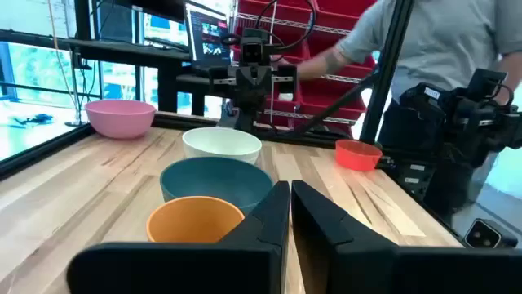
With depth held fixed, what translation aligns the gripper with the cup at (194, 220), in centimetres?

7.5 cm to the left / 9.1 cm down

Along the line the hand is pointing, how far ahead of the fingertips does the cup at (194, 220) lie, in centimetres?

11.4 cm

